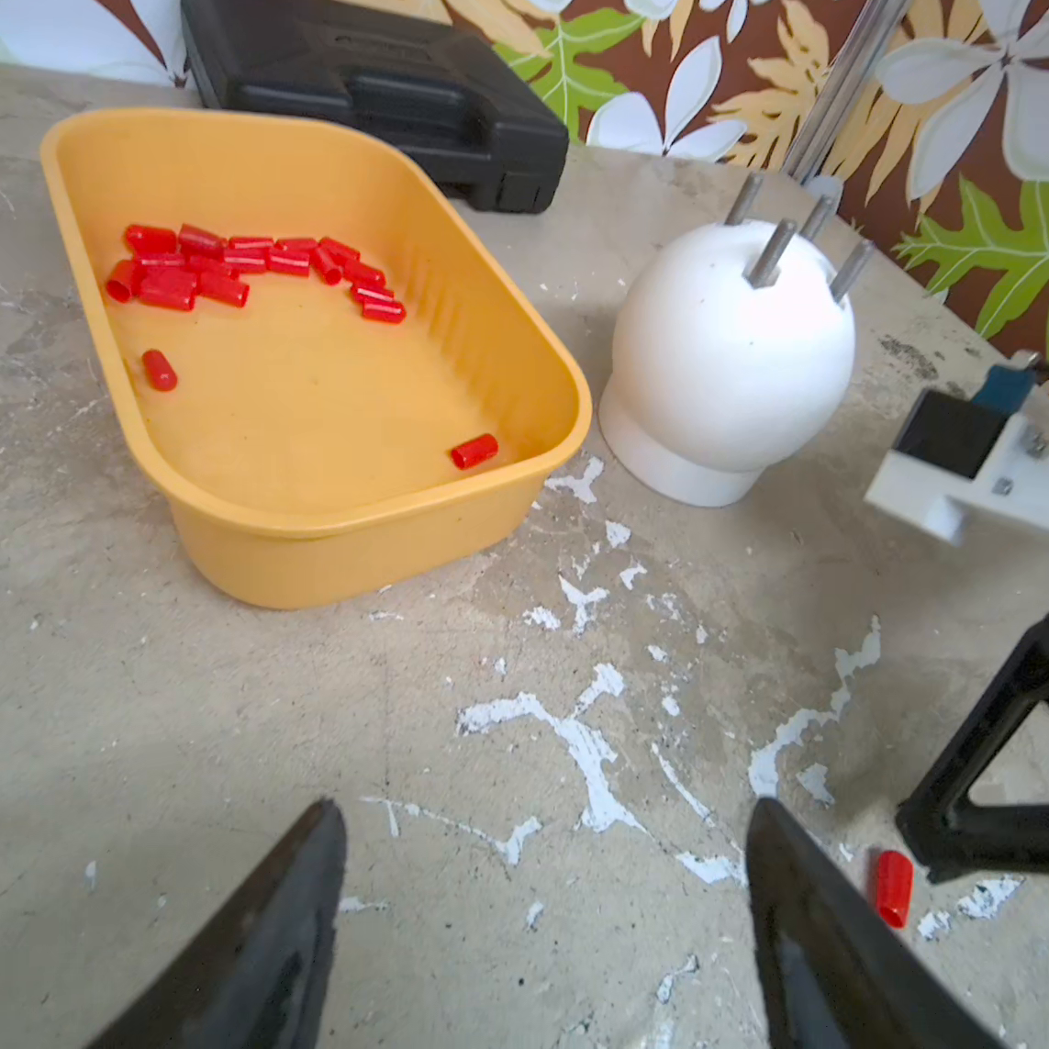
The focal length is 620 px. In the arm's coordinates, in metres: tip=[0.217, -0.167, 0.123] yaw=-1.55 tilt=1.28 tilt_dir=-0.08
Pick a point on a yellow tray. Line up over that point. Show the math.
Yellow tray: at (292, 450)
Going straight down, the gripper lands at: (427, 980)
Gap right in the image ~ -0.083 m
Gap up in the image ~ 0.170 m
Image right, in the arm's axes = (cos(yaw), sin(yaw)) = (cos(-1.55), sin(-1.55)) = (0.021, -1.000)
Image up, in the arm's axes = (-sin(yaw), cos(yaw)) = (1.000, 0.021)
Move = gap right * image right + gap up * image up = -0.083 * (0.021, -1.000) + 0.170 * (1.000, 0.021) = (0.168, 0.087) m
Target = tip + move = (0.217, -0.167) + (0.168, 0.087) = (0.385, -0.080) m
Distance to move = sqrt(0.168**2 + 0.087**2) = 0.189 m
Lined up before moving (within 0.02 m)? 0.189 >= 0.02, so no
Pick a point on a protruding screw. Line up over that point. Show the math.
Protruding screw: at (763, 271)
Going straight down, the gripper lands at: (427, 980)
Gap right in the image ~ 0.092 m
Gap up in the image ~ 0.214 m
Image right, in the arm's axes = (cos(yaw), sin(yaw)) = (cos(-1.55), sin(-1.55)) = (0.021, -1.000)
Image up, in the arm's axes = (-sin(yaw), cos(yaw)) = (1.000, 0.021)
Move = gap right * image right + gap up * image up = 0.092 * (0.021, -1.000) + 0.214 * (1.000, 0.021) = (0.216, -0.088) m
Target = tip + move = (0.217, -0.167) + (0.216, -0.088) = (0.433, -0.255) m
Distance to move = sqrt(0.216**2 + (-0.088)**2) = 0.233 m
Lined up before moving (within 0.02 m)? 0.233 >= 0.02, so no
